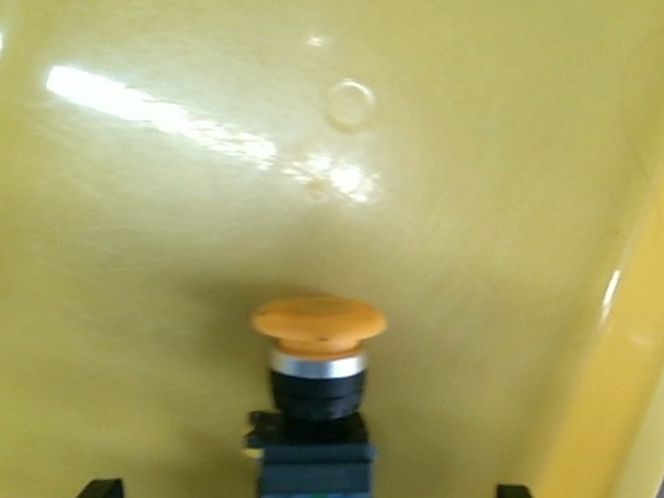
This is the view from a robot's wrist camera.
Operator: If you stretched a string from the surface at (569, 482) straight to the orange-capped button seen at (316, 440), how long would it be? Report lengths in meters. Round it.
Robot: 0.09m
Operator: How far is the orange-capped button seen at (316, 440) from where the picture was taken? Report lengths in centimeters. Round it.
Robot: 19cm
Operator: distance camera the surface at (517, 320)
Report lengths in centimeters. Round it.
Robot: 22cm
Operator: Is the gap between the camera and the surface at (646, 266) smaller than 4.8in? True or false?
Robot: False
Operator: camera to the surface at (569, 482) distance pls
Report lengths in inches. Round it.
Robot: 8in
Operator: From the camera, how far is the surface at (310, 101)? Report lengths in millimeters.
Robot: 206mm
